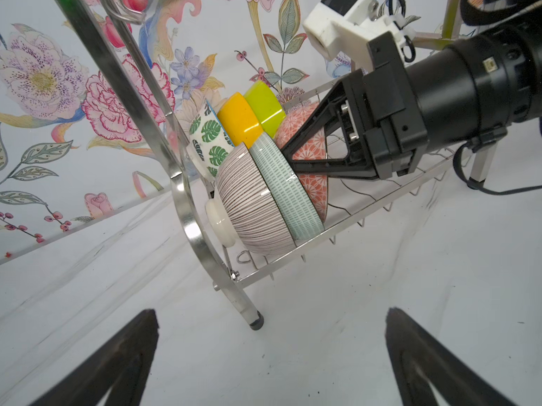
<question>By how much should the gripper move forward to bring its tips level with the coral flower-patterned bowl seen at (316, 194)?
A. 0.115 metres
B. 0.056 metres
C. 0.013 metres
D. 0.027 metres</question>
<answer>A.</answer>
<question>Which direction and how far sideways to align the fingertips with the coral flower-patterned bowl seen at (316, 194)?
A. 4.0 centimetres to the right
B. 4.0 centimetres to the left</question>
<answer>A.</answer>
